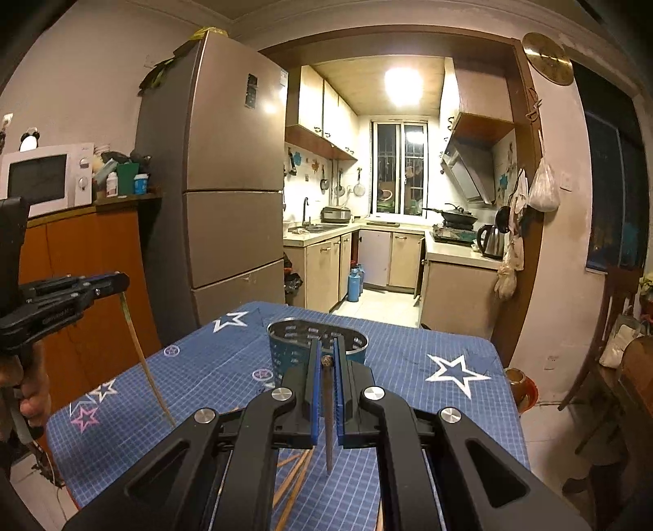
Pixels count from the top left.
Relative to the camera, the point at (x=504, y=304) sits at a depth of 1207 mm.
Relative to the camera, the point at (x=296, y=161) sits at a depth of 2419 mm.
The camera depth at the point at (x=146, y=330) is 852 mm.
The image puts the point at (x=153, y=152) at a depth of 798 mm.
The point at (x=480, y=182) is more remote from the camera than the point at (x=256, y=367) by 1117 mm.
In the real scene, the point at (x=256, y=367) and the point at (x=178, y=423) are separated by 209 mm, point to point.
